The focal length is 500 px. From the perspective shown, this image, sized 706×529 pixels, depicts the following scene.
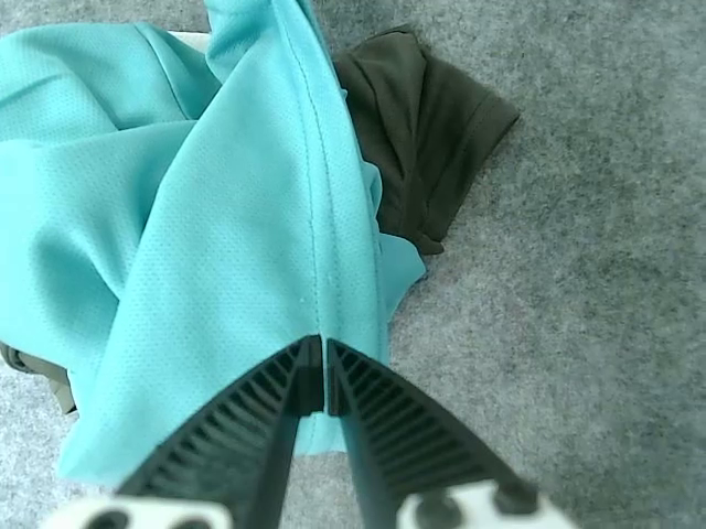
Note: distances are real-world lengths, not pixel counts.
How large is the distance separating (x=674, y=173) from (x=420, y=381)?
0.531 feet

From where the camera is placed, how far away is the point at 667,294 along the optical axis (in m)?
0.246

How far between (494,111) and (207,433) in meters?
0.211

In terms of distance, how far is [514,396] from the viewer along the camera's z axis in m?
0.259

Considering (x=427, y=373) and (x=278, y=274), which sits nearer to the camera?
(x=278, y=274)

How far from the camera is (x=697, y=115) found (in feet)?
0.786

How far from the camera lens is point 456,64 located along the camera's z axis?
25.4 cm

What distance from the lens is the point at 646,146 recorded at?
9.58 inches

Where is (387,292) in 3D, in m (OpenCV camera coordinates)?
(0.014, 0.010, 0.185)

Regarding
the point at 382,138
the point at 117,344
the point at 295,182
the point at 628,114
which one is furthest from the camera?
the point at 628,114

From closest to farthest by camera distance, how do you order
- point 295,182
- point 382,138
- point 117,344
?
point 117,344 < point 295,182 < point 382,138

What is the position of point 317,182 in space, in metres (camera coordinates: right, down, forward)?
(-0.011, -0.026, 0.154)

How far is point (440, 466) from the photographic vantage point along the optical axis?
85mm

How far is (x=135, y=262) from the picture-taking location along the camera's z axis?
13.4 cm

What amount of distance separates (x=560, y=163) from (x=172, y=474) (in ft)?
0.756

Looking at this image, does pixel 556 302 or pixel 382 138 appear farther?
pixel 556 302

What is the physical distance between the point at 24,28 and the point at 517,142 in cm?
28.5

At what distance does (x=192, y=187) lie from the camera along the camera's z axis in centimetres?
14.2

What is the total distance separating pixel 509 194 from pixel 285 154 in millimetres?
138

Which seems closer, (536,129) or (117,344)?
(117,344)

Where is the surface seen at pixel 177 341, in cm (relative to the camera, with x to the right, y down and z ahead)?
(-4.6, 2.0, 13.1)

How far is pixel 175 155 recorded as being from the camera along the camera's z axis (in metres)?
0.153

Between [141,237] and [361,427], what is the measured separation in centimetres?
8.2
